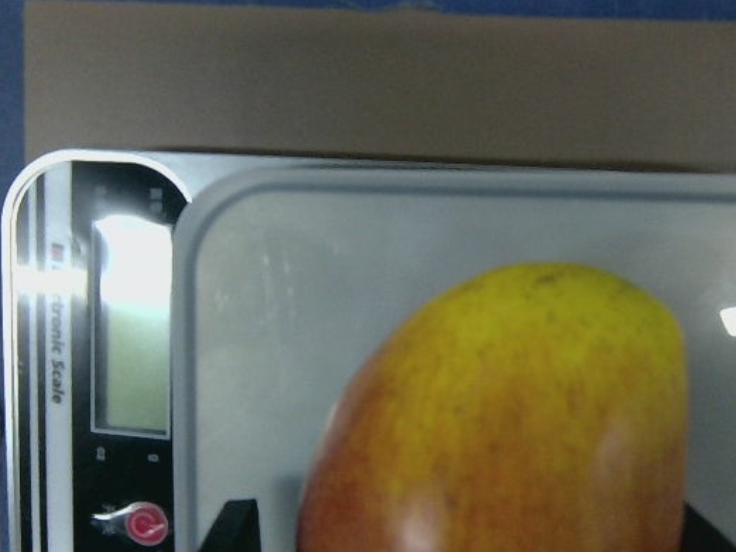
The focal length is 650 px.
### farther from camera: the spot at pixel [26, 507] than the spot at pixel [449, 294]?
yes

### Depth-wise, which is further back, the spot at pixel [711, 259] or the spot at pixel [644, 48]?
the spot at pixel [644, 48]

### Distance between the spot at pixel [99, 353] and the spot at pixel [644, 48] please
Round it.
approx. 16 centimeters

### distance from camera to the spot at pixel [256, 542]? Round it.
approx. 14 centimeters

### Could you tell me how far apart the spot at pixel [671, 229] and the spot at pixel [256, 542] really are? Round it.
approx. 11 centimeters

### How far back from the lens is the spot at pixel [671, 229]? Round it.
approx. 13 centimeters

